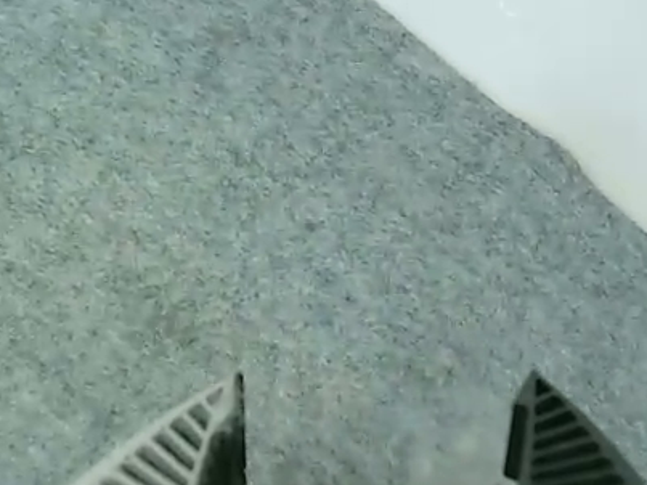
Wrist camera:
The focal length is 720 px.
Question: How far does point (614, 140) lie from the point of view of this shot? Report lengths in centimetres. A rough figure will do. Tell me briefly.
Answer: Looking through the camera, point (614, 140) is about 32 cm away.

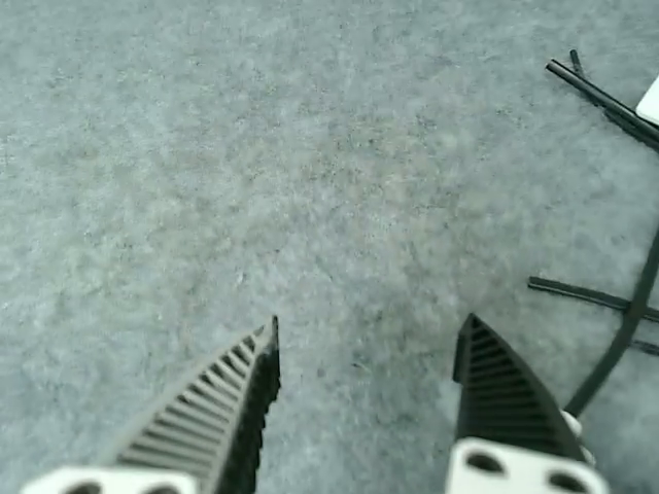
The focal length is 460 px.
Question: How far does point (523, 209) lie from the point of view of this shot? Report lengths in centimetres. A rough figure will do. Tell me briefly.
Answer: Looking through the camera, point (523, 209) is about 22 cm away.

